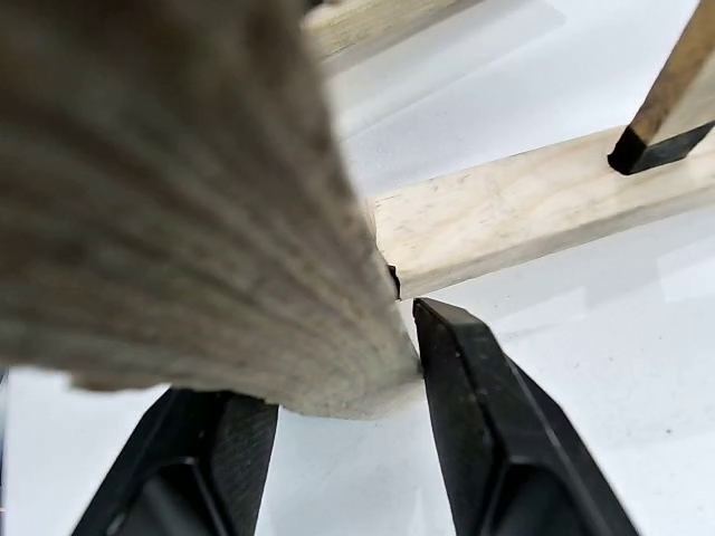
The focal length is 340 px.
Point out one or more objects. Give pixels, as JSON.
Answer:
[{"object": "leg", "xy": [525, 212]}]

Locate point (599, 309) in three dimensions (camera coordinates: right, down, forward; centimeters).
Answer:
(9.2, 0.8, 12.8)

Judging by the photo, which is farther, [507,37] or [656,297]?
[507,37]

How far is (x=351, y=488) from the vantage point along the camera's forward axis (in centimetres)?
12.2

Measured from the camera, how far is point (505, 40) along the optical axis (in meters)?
0.199

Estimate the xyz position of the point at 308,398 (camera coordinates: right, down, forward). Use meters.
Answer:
(-0.011, 0.026, 0.079)

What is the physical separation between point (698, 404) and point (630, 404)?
0.071 ft

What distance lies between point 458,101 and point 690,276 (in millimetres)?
136

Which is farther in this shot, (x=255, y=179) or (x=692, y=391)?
(x=692, y=391)

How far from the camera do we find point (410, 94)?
0.199 m

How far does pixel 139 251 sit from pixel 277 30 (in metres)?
0.029

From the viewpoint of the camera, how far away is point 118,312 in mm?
46

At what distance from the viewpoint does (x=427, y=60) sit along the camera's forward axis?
207 millimetres

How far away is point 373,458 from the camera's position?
123 millimetres

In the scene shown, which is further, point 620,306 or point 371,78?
point 371,78

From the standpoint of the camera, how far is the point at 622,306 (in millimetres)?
127

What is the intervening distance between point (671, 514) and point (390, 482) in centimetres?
8.8

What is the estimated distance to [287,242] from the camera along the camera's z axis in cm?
5.1
